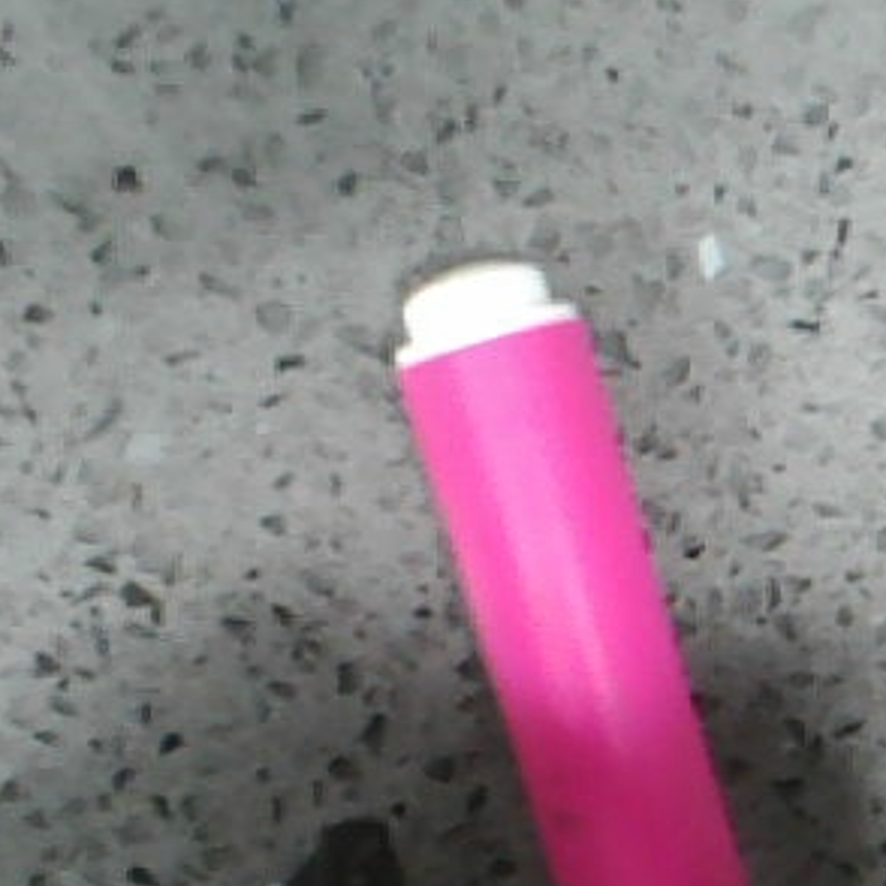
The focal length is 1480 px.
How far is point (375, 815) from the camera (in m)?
0.127
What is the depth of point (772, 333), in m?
0.133
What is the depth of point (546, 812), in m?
0.120
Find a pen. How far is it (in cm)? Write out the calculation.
Location: (598, 821)
Edge pixels: (537, 821), (713, 767)
Apparent size = √((713 − 537)² + (821 − 767)²) = 184 px
True size ≈ 1.5 cm
Distance = focal length × true size ÷ apparent size = 1480 × 1.5 ÷ 184 = 12.1 cm
